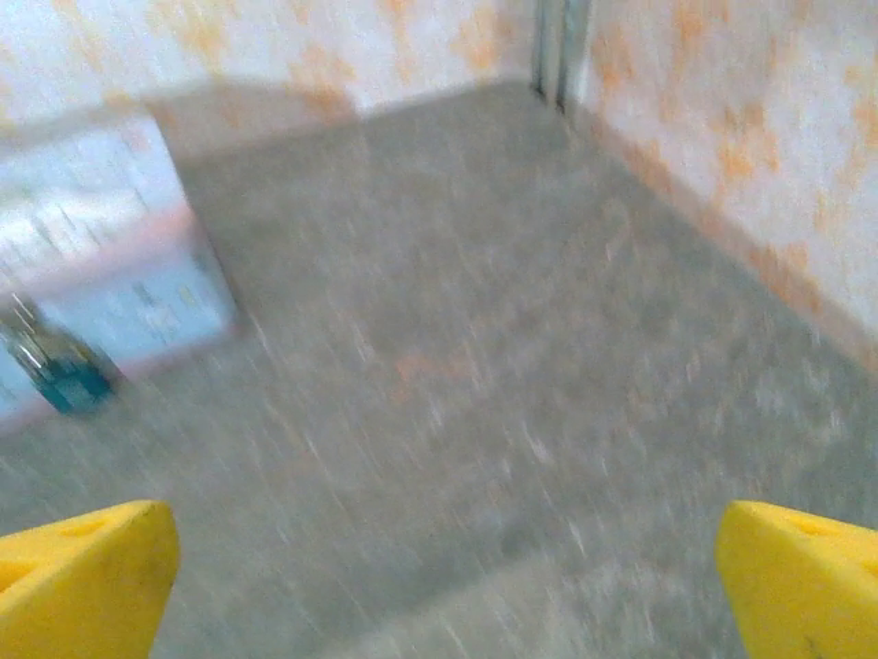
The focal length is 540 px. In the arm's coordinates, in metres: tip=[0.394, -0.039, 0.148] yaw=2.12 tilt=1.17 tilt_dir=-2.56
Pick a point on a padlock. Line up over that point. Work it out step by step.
Padlock: at (62, 372)
Going straight down, the gripper lands: below the picture
Error right in the picture ~ -0.193 m
Error up in the picture ~ 0.117 m
Picture right, in the arm's axes = (cos(yaw), sin(yaw)) = (cos(2.12), sin(2.12)) = (-0.522, 0.853)
Picture up, in the arm's axes = (-sin(yaw), cos(yaw)) = (-0.853, -0.522)
Move = error right * picture right + error up * picture up = -0.193 * (-0.522, 0.853) + 0.117 * (-0.853, -0.522) = (0.001, -0.226) m
New position = tip + move = (0.394, -0.039) + (0.001, -0.226) = (0.395, -0.265) m
Length of the move = sqrt(0.001**2 + (-0.226)**2) = 0.226 m
Lined up before moving (within 0.02 m)? 0.226 >= 0.02, so no
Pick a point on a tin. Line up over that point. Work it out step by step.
Tin: at (96, 262)
Going straight down, the gripper lands: below the picture
Error right in the picture ~ -0.161 m
Error up in the picture ~ 0.143 m
Picture right, in the arm's axes = (cos(yaw), sin(yaw)) = (cos(2.12), sin(2.12)) = (-0.522, 0.853)
Picture up, in the arm's axes = (-sin(yaw), cos(yaw)) = (-0.853, -0.522)
Move = error right * picture right + error up * picture up = -0.161 * (-0.522, 0.853) + 0.143 * (-0.853, -0.522) = (-0.038, -0.212) m
New position = tip + move = (0.394, -0.039) + (-0.038, -0.212) = (0.356, -0.251) m
Length of the move = sqrt((-0.038)**2 + (-0.212)**2) = 0.215 m
Lined up before moving (within 0.02 m)? 0.215 >= 0.02, so no
